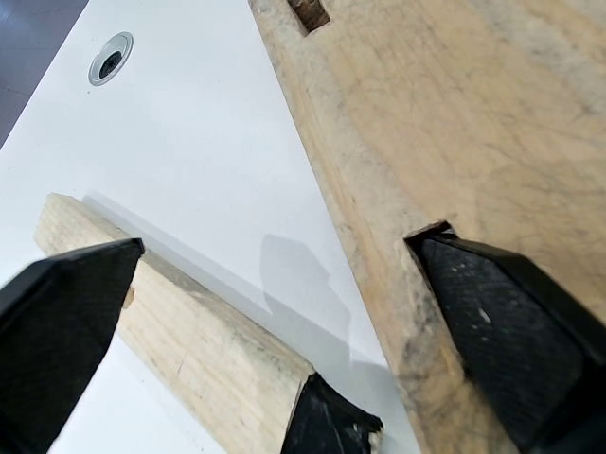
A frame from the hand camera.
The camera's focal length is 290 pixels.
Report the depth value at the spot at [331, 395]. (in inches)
Its depth is about 3.9 in.
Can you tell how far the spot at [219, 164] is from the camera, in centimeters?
Looks like 16.9 cm.
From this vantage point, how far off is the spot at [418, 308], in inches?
Approximately 3.1 in.
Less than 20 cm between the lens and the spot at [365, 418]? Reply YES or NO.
YES.
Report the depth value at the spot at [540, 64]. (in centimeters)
Close to 8.4 cm.
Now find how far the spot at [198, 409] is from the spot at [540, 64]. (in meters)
Best guess: 0.167 m.
